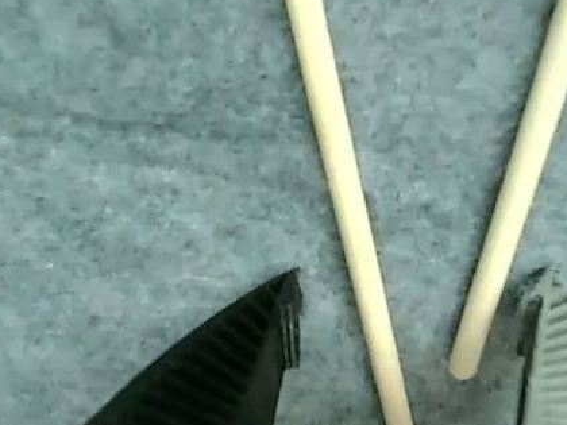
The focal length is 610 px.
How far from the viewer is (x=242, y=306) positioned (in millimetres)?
110

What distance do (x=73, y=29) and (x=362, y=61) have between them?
4.4 centimetres

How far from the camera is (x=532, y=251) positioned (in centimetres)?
10.5

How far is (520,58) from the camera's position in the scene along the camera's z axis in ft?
0.285

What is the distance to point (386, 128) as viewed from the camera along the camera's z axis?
0.095 meters

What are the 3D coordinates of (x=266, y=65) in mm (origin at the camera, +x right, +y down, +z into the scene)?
(-3, -22, 93)

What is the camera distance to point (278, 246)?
108mm

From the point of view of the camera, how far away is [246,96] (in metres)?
0.096

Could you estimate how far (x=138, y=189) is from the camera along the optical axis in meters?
0.106

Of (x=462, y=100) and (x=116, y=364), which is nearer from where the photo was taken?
(x=462, y=100)

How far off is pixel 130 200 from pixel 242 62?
0.032 metres

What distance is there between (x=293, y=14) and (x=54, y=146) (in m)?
0.046

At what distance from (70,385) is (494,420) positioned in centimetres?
8.7

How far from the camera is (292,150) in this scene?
0.099 m

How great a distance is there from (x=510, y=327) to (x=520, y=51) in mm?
53

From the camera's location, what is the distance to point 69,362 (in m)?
0.126

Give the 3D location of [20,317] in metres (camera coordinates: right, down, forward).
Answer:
(-0.050, 0.020, 0.122)

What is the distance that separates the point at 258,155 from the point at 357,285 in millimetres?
29

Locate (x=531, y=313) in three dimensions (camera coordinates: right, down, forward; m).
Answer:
(0.044, 0.018, 0.107)
